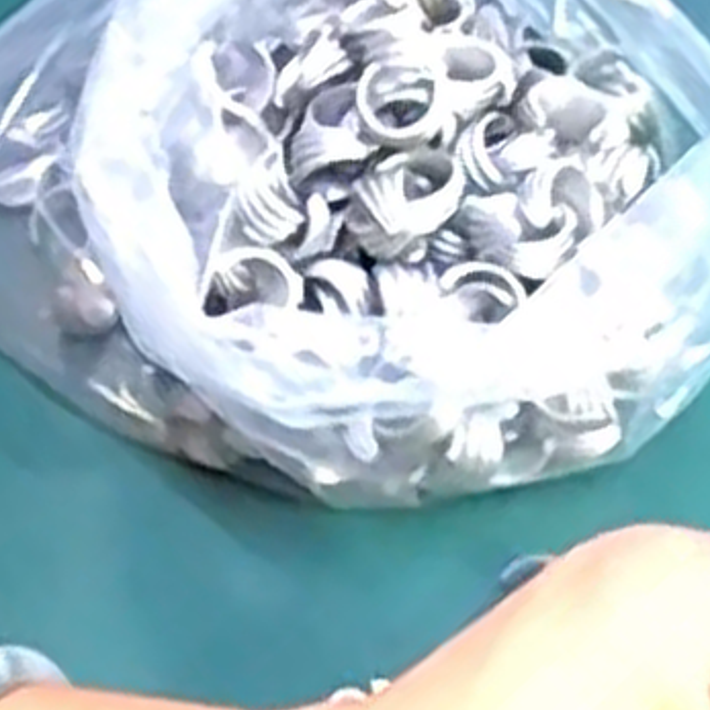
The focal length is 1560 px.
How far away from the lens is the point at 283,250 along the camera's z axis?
327 millimetres

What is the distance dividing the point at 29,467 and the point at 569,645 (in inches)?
7.08

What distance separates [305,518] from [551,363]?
0.064 m

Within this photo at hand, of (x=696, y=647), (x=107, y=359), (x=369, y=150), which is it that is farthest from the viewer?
(x=107, y=359)

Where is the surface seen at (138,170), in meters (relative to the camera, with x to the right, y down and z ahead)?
(-0.044, -0.037, 0.314)

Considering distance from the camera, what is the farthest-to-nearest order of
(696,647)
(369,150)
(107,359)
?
(107,359) → (369,150) → (696,647)

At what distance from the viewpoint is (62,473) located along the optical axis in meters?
0.351

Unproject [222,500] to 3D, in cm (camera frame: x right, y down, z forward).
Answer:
(-3.0, 3.3, 35.0)

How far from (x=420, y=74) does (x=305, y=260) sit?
4.6 centimetres

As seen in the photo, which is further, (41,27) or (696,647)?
(41,27)

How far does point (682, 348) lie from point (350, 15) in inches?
4.19

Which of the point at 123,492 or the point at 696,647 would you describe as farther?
the point at 123,492

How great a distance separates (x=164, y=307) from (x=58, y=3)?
10.2cm

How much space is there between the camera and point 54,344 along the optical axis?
38.2 centimetres

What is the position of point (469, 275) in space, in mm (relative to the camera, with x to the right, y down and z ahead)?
(24, -17, 326)

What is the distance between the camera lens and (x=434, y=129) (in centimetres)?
33.1

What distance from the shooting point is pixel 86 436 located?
0.354 metres

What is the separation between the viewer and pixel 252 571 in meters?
0.343

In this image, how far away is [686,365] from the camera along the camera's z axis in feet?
1.125

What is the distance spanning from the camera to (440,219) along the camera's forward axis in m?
0.324

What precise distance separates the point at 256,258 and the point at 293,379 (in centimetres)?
3.7

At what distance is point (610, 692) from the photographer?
0.198 m
